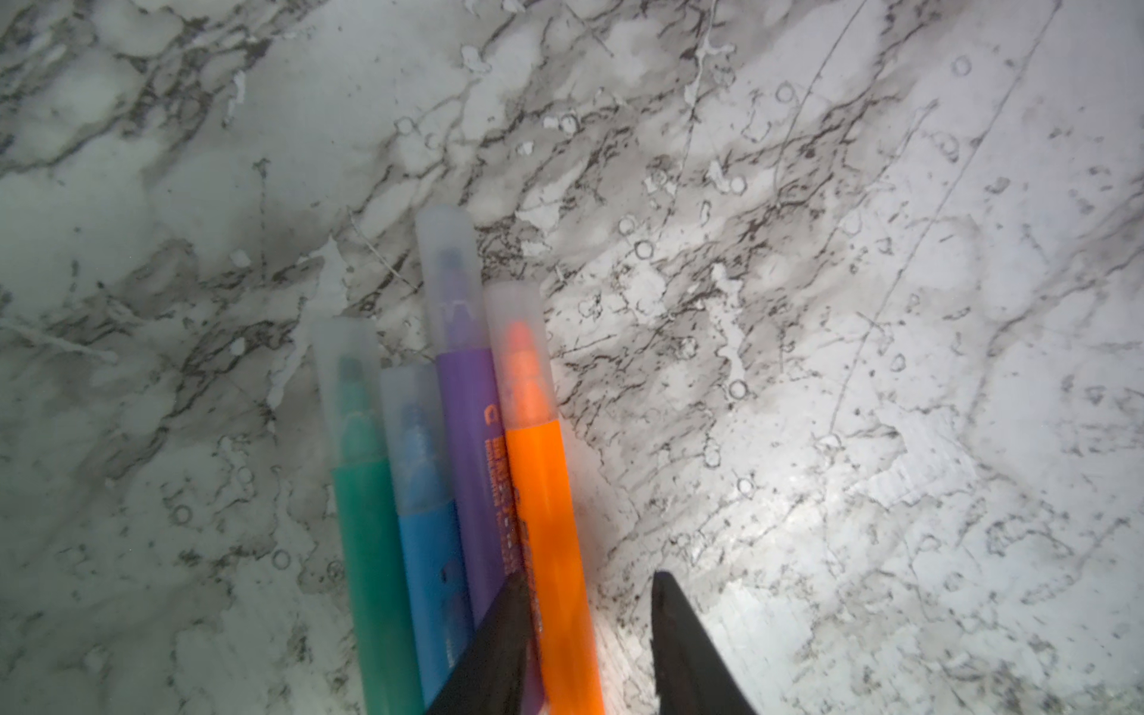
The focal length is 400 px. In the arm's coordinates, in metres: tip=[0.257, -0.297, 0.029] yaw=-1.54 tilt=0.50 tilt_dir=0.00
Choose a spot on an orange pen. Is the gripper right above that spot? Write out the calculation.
Orange pen: pixel (562, 619)
Where the gripper would land: (585, 565)
Error right in the picture ≈ -0.006 m
Error up in the picture ≈ -0.012 m
Picture right, in the arm's axes = (cos(yaw), sin(yaw)) = (cos(-1.54), sin(-1.54)) = (0.031, -1.000)
Picture up, in the arm's axes = (-sin(yaw), cos(yaw)) = (1.000, 0.031)
Move = error right × picture right + error up × picture up = -0.006 × (0.031, -1.000) + (-0.012) × (1.000, 0.031) = (-0.012, 0.006) m
New position = tip + move = (0.257, -0.297) + (-0.012, 0.006) = (0.245, -0.291) m
Length of the move = √((-0.012)² + 0.006²) = 0.013 m
Lined up (within 0.02 m)? 0.013 < 0.02, so yes
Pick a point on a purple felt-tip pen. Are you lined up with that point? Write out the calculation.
Purple felt-tip pen: pixel (466, 368)
Where the gripper would land: (585, 565)
Error right in the picture ≈ -0.031 m
Error up in the picture ≈ 0.050 m
Picture right, in the arm's axes = (cos(yaw), sin(yaw)) = (cos(-1.54), sin(-1.54)) = (0.031, -1.000)
Picture up, in the arm's axes = (-sin(yaw), cos(yaw)) = (1.000, 0.031)
Move = error right × picture right + error up × picture up = -0.031 × (0.031, -1.000) + 0.050 × (1.000, 0.031) = (0.049, 0.033) m
New position = tip + move = (0.257, -0.297) + (0.049, 0.033) = (0.306, -0.264) m
Length of the move = √(0.049² + 0.033²) = 0.059 m
Lined up (within 0.02 m)? 0.059 ≥ 0.02, so no
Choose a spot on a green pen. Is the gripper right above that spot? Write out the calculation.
Green pen: pixel (347, 361)
Where the gripper would land: (585, 565)
Error right in the picture ≈ -0.067 m
Error up in the picture ≈ 0.052 m
Picture right, in the arm's axes = (cos(yaw), sin(yaw)) = (cos(-1.54), sin(-1.54)) = (0.031, -1.000)
Picture up, in the arm's axes = (-sin(yaw), cos(yaw)) = (1.000, 0.031)
Move = error right × picture right + error up × picture up = -0.067 × (0.031, -1.000) + 0.052 × (1.000, 0.031) = (0.050, 0.069) m
New position = tip + move = (0.257, -0.297) + (0.050, 0.069) = (0.307, -0.228) m
Length of the move = √(0.050² + 0.069²) = 0.085 m
Lined up (within 0.02 m)? 0.085 ≥ 0.02, so no
